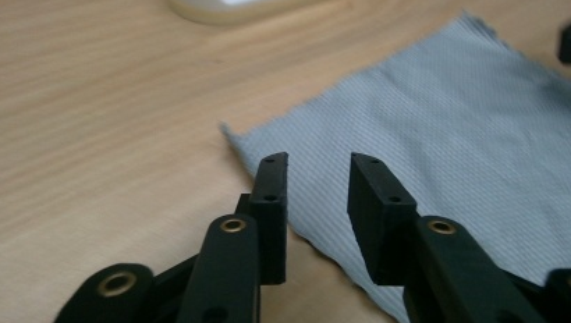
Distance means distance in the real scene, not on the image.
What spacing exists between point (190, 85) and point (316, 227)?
0.106 meters

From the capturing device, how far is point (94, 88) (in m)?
0.160

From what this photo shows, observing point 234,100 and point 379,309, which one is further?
point 234,100

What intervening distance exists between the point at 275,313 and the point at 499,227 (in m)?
0.112

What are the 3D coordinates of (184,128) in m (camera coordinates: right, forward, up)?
(-0.051, 0.153, 0.016)

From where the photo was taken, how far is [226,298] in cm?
5.0

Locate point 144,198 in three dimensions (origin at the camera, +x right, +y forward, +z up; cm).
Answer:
(-6.0, 13.0, -1.6)

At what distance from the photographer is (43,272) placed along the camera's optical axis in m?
0.109

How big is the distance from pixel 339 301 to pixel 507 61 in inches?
8.80

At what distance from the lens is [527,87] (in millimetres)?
210

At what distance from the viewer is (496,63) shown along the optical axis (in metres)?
0.222

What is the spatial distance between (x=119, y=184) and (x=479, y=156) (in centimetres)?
18.5

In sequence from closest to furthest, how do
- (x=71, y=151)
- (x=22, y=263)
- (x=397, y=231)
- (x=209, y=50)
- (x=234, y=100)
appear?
(x=397, y=231) → (x=22, y=263) → (x=71, y=151) → (x=234, y=100) → (x=209, y=50)

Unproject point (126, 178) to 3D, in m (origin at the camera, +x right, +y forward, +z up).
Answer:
(-0.070, 0.133, -0.008)

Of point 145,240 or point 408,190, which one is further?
point 408,190

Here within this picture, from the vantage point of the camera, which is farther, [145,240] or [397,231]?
[145,240]

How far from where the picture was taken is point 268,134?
0.157 metres

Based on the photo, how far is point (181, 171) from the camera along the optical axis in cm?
13.9

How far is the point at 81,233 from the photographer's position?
4.66 inches

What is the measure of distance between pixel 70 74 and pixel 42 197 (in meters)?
0.075

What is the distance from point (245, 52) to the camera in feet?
0.634

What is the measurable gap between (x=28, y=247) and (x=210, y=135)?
3.28 inches

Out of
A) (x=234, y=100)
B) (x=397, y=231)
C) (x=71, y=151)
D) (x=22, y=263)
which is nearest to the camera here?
(x=397, y=231)
